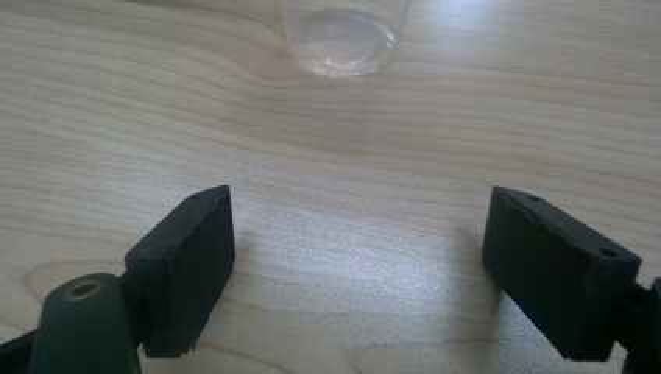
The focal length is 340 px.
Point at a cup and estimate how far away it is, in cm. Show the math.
Pixel: (346, 36)
Opposite edges: (287, 38), (399, 38)
Apparent size = 399 − 287 = 112 px
Physical size ≈ 5.1 cm
Distance from the camera = focal length × physical size ÷ apparent size = 340 × 5.1 ÷ 112 = 15.5 cm
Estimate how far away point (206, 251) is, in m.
0.075
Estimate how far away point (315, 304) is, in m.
0.099
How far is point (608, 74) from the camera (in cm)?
14.3
